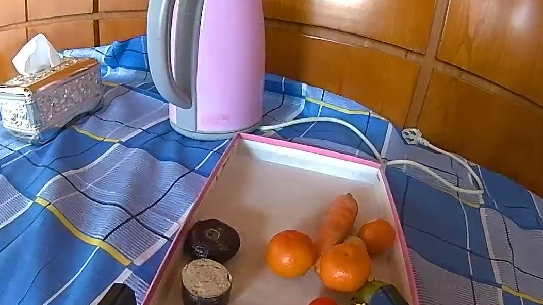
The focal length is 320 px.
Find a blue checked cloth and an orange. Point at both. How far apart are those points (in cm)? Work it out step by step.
Blue checked cloth: pixel (21, 232), depth ≈ 25.4 cm
Orange: pixel (291, 251), depth ≈ 23.5 cm
Difference across the image ≈ 25.9 cm
Depth difference = 25.4 − 23.5 = 1.9 cm
Straight-line distance = √(difference across the image² + depth difference²) = √(25.9² + 1.9²) = 26.0 cm
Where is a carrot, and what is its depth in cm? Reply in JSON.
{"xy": [339, 218], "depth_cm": 28.1}
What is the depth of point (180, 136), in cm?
44.1
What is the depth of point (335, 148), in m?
0.42
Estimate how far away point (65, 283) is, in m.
0.22
